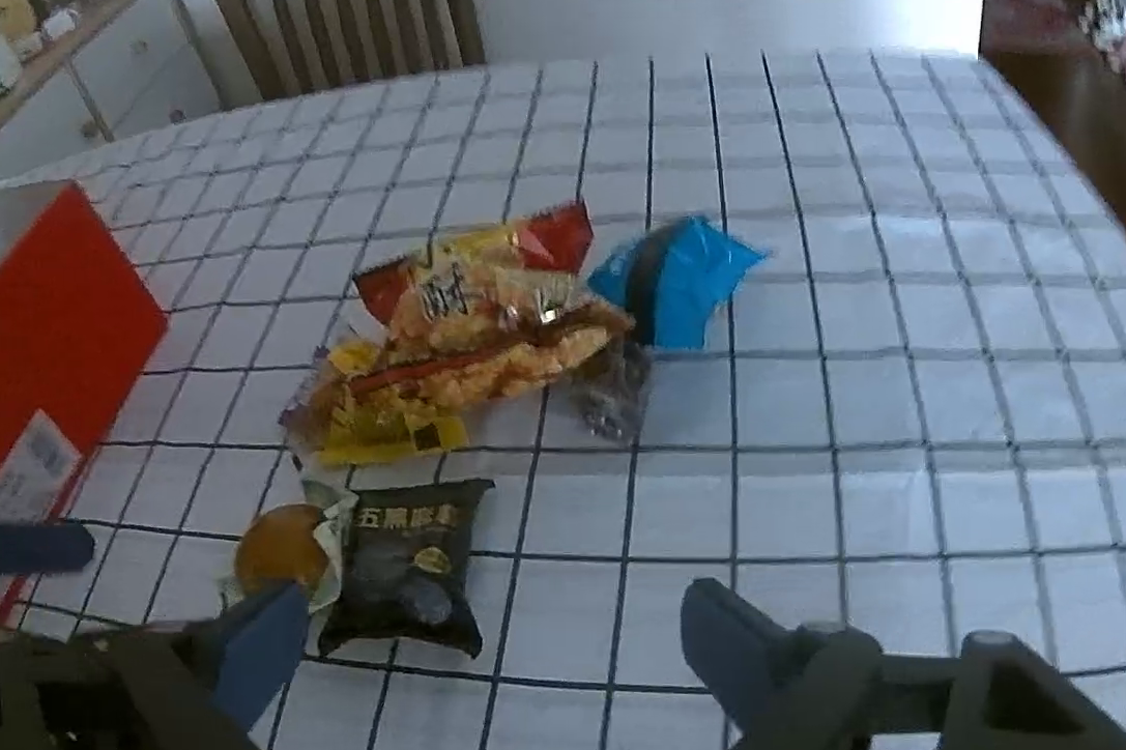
- Suppose a detector swapped the horizontal pixel positions of the blue packet at pixel (670, 291) and the wrapped bun, with x growing rightward. Would the x-value it gives the blue packet at pixel (670, 291) be too large or too small?
- Too small.
- Trimming the image upward from its lower edge, which of the blue packet at pixel (670, 291) or the black packet at pixel (406, 571) is the first to be trimmed off?
- The black packet.
- Numbering them 1 and 2 from the right in this photo, which gets number 1, the wrapped bun or the blue packet at pixel (670, 291)?
- The blue packet.
